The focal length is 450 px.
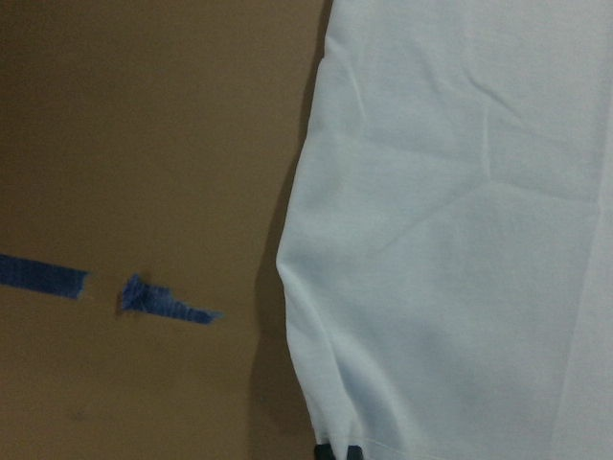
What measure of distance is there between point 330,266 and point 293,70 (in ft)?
0.261

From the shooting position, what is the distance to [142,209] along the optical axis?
16.4cm

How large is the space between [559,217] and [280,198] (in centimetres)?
12.7

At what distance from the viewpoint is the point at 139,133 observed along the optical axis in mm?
165

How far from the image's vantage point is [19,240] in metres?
0.156

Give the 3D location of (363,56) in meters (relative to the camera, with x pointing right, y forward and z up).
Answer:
(0.023, 0.183, 0.073)

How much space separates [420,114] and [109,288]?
141 mm

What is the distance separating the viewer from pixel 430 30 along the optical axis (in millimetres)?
191

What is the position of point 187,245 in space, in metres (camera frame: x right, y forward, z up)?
(-0.045, 0.167, -0.005)

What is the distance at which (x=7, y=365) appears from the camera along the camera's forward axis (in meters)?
0.153

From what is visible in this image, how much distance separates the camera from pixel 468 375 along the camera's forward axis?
0.187 meters

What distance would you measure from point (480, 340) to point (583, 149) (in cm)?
10.0

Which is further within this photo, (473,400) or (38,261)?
(473,400)

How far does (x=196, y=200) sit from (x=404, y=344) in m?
0.101

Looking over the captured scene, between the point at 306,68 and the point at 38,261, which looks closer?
the point at 38,261

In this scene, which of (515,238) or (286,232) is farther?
(515,238)

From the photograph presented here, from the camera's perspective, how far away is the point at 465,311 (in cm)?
18.8

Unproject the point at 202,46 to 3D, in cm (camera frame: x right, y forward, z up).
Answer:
(-4.0, 17.1, 7.1)

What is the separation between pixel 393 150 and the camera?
0.184m

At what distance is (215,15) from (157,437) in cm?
16.0

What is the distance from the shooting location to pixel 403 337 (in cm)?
18.2
